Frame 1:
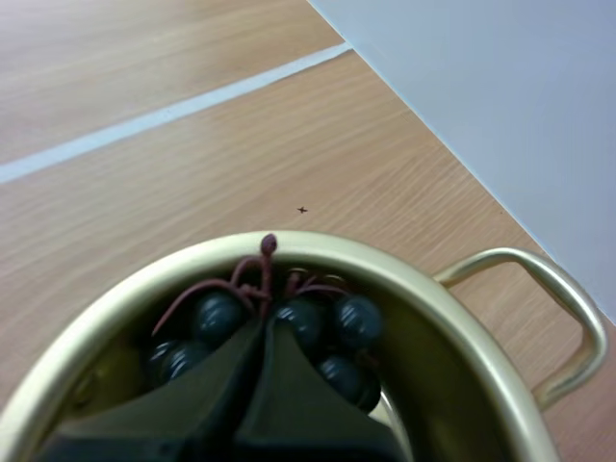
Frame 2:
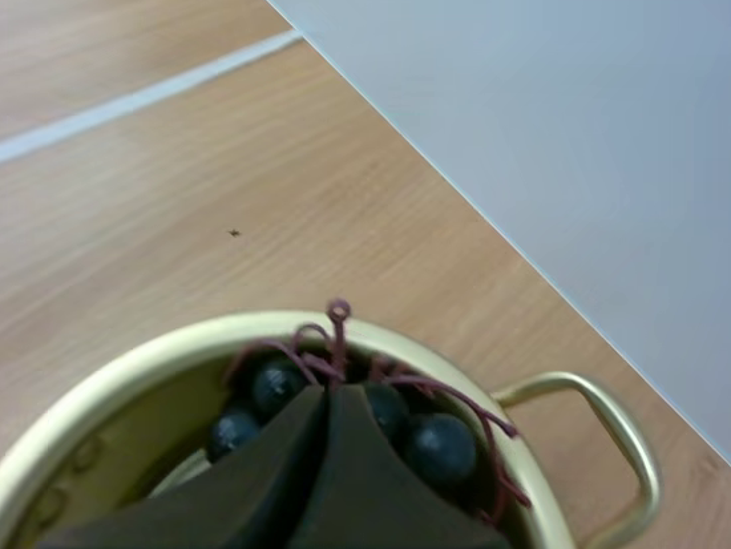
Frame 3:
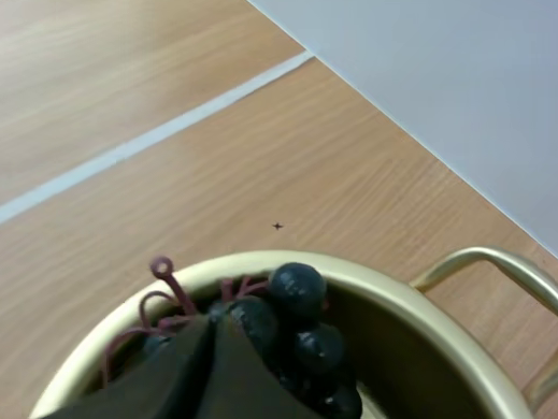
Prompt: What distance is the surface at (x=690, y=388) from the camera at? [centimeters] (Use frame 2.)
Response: 24.3

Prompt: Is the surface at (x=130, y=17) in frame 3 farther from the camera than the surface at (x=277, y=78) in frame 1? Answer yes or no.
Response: Yes.

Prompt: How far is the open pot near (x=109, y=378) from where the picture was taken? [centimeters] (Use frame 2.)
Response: 14.9

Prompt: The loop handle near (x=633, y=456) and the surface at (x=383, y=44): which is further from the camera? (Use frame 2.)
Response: surface at (x=383, y=44)

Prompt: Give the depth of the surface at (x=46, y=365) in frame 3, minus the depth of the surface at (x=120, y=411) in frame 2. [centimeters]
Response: 4.8

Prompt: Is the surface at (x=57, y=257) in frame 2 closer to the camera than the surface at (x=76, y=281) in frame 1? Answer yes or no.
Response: No.

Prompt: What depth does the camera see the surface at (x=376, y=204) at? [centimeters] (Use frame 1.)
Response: 23.1

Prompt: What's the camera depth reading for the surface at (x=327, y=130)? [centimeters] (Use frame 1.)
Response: 25.2

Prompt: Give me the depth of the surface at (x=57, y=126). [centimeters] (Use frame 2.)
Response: 27.5

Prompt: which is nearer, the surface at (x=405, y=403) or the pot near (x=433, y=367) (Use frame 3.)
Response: pot near (x=433, y=367)

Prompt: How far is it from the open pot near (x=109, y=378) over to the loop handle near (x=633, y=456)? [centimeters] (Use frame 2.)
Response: 22.0

